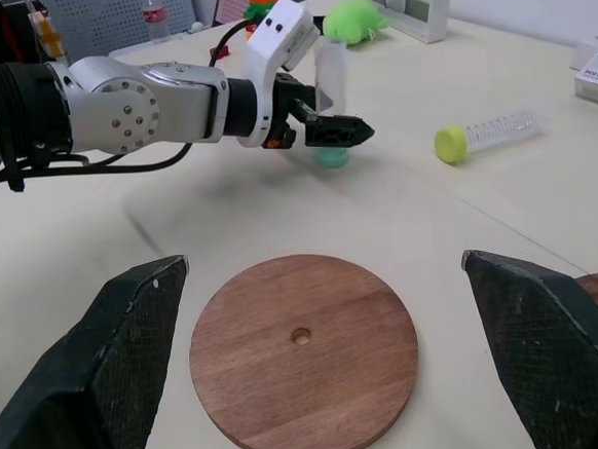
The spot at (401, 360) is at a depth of 24 cm.
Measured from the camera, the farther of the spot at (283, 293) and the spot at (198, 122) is the spot at (198, 122).
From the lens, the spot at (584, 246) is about 31 cm away.
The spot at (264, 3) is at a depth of 63 cm.
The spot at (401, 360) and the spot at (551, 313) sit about 18 cm from each other.
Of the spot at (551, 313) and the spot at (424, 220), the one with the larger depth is the spot at (424, 220).
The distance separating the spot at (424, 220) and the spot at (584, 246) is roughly 12 cm.
